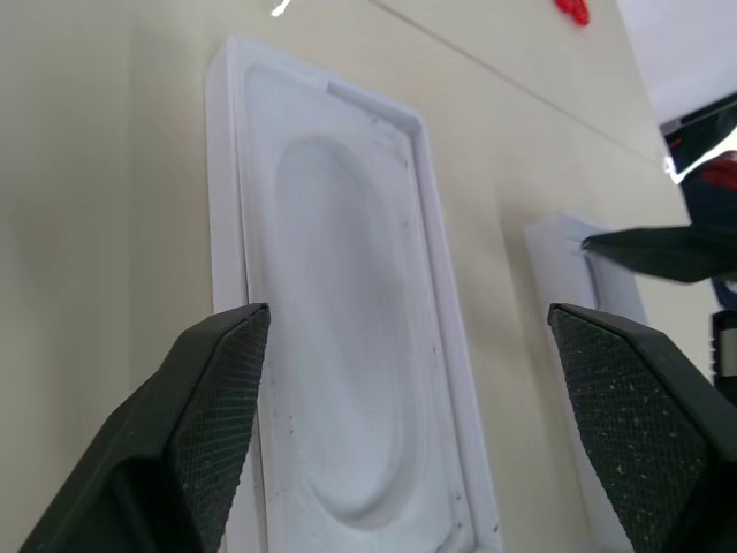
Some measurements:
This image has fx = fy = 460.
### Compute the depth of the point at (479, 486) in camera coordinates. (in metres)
Around 0.177 m

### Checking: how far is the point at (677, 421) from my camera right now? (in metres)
Around 0.060 m

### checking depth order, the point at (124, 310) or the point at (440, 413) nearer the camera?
The point at (124, 310)

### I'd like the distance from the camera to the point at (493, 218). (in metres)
Around 0.275 m

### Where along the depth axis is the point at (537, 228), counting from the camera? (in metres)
Around 0.277 m

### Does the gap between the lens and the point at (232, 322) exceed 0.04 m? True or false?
True

